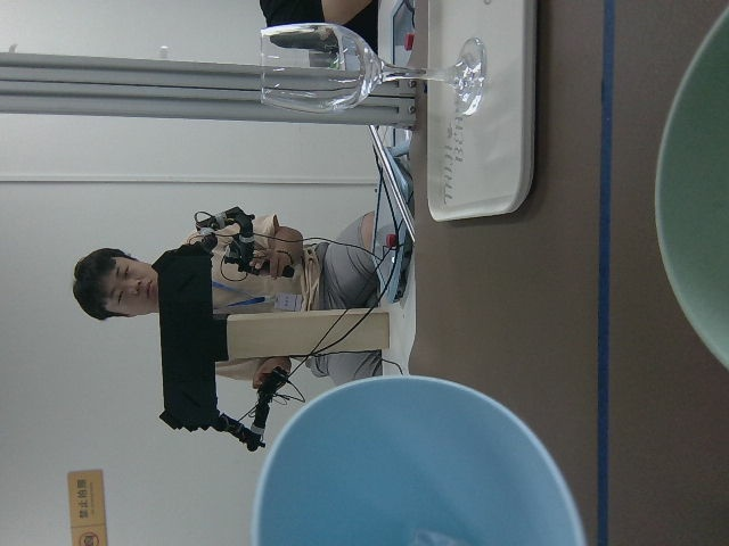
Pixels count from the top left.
Range to the spot at 206,389?
A. 2.126 meters B. 1.238 meters
-> B.
Estimate the distance between the camera and the spot at 460,245.
A. 0.253 meters B. 0.118 meters C. 1.157 meters D. 0.541 meters
-> D.
Give me the depth of the spot at 558,145.
A. 1.357 meters B. 0.871 meters C. 0.359 meters D. 0.560 meters
-> C.
How far is the spot at 498,67 from where the picture was taken?
A. 0.444 meters B. 0.663 meters
-> A.
